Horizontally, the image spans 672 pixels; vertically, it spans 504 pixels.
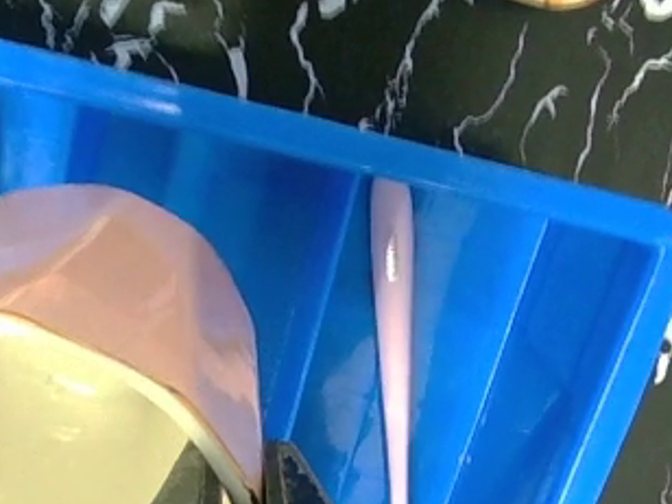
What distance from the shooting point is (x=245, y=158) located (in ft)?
1.002

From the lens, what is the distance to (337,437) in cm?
33.3

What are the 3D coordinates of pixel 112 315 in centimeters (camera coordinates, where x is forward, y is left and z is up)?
(11.8, 3.2, -0.9)

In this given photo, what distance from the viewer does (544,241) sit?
0.323 m

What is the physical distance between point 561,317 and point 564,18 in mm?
104

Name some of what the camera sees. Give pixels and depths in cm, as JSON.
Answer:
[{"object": "pink mug", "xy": [75, 297], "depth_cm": 11.7}, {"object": "toothbrush", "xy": [393, 343], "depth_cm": 31.7}, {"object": "blue bin", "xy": [577, 363], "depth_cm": 27.0}]

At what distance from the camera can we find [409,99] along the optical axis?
0.312 m

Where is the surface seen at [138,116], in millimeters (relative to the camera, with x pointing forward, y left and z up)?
(222, 51, 35)

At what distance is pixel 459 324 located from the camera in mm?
327

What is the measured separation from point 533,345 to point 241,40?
5.80 inches

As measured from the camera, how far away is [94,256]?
0.136 meters

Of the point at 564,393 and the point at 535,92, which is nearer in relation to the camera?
the point at 564,393

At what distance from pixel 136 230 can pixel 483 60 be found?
0.188m

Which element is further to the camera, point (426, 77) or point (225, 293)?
point (426, 77)

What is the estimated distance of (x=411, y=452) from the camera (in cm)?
33.4

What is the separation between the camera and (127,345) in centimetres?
11.2

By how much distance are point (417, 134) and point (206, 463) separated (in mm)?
214

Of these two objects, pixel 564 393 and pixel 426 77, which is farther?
pixel 426 77
